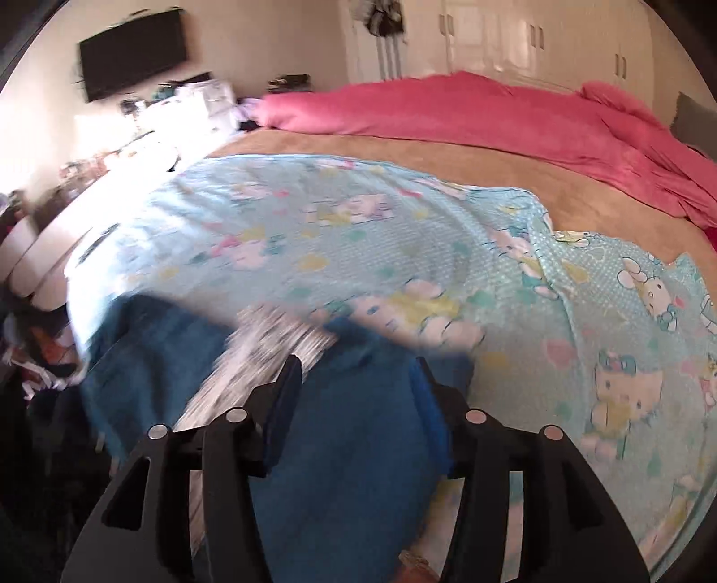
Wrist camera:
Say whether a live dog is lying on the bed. No
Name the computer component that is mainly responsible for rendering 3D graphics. The GPU (graphics card)
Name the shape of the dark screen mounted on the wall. Rectangular
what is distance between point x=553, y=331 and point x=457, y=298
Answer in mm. A string stretched from point x=553, y=331 to point x=457, y=298 would measure 97 mm.
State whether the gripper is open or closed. Open
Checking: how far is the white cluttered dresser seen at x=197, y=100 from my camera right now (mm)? The camera is separated from the white cluttered dresser seen at x=197, y=100 by 1121 mm.
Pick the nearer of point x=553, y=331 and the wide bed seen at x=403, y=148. Of point x=553, y=331 and the wide bed seen at x=403, y=148, the shallower in depth is point x=553, y=331.
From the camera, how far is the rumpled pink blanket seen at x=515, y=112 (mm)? The camera is separated from the rumpled pink blanket seen at x=515, y=112 by 474 mm.
